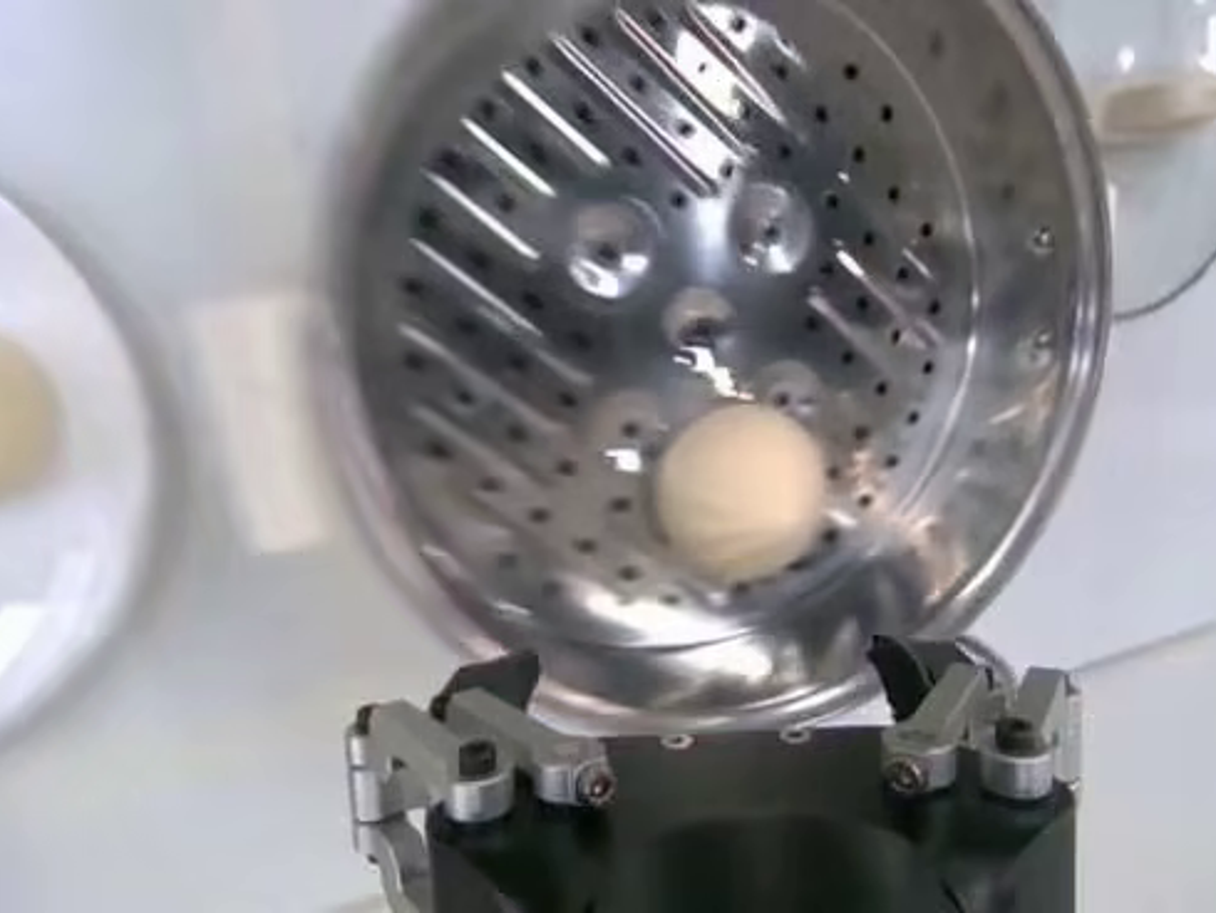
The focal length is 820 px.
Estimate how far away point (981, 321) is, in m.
0.38
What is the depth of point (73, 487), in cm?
40.2
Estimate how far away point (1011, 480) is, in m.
0.36
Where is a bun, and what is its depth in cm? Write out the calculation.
Position in the image: (733, 487)
Edges: (740, 405), (740, 581)
Apparent span = 581 - 405 = 176 px
Actual span ≈ 7.2 cm
Depth = focal length × actual span / apparent span = 820 × 7.2 / 176 = 33.5 cm
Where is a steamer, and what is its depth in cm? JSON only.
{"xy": [708, 323], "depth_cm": 34.6}
